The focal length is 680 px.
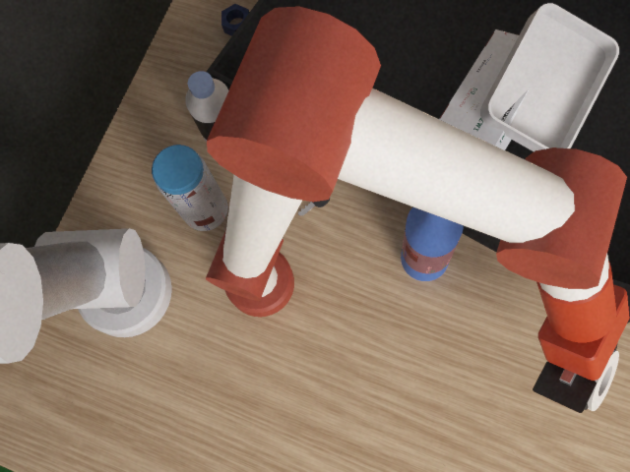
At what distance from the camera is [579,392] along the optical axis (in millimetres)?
578

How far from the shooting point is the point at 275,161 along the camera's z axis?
1.024 feet

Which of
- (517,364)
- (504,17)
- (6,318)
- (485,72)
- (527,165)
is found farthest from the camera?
(504,17)

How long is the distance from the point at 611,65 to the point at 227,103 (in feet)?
2.187

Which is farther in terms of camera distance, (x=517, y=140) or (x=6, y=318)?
(x=517, y=140)

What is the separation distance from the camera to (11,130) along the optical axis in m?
0.985

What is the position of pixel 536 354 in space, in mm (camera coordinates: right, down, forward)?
(265, 141, 815)

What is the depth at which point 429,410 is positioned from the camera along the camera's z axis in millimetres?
806

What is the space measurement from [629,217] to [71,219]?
2.361 feet

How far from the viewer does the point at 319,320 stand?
33.36 inches

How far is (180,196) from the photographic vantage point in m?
0.770

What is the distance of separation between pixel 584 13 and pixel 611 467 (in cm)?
59.4

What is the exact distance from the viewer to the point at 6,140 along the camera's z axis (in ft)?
3.222

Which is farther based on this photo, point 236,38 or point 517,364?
point 236,38

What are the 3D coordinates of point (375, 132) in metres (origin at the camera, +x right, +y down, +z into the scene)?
(0.029, -0.050, 0.332)

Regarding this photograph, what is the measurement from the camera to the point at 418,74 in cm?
93.3

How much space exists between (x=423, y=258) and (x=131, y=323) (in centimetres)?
36.0

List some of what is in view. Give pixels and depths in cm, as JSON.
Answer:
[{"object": "bottle", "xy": [428, 244], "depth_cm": 71.2}, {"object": "jar", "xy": [189, 187], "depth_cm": 75.7}, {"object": "tray", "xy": [551, 79], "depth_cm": 85.1}, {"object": "nut", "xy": [232, 15], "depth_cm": 97.6}]
